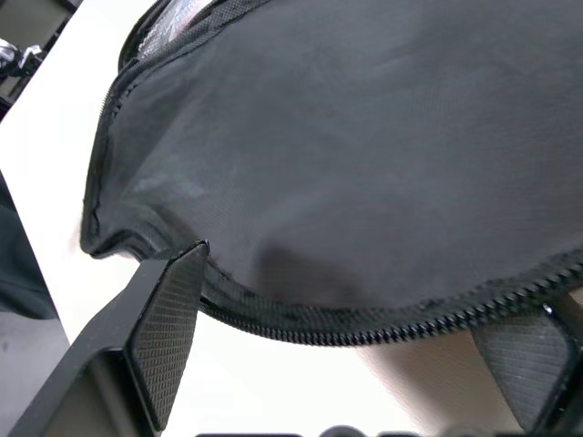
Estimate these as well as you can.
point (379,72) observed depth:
12.3 cm
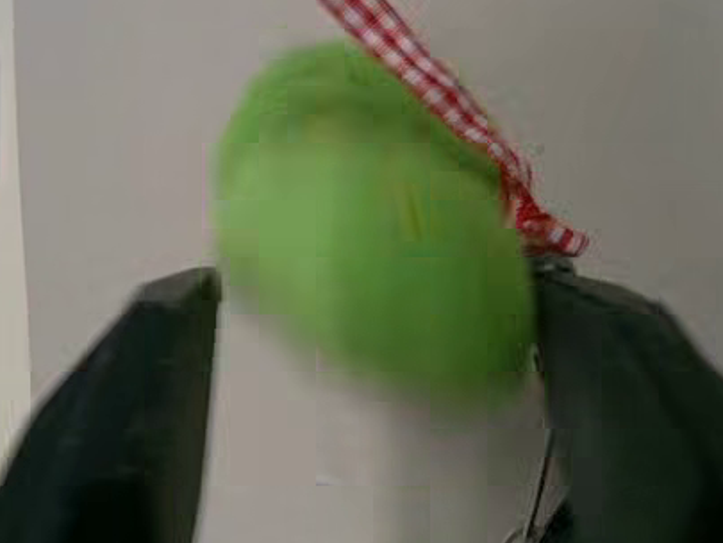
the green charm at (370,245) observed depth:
9.1 cm
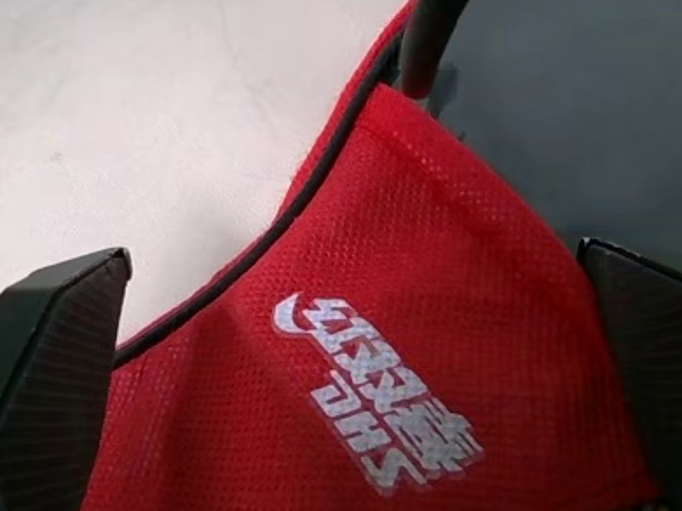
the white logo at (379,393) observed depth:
10.3 cm
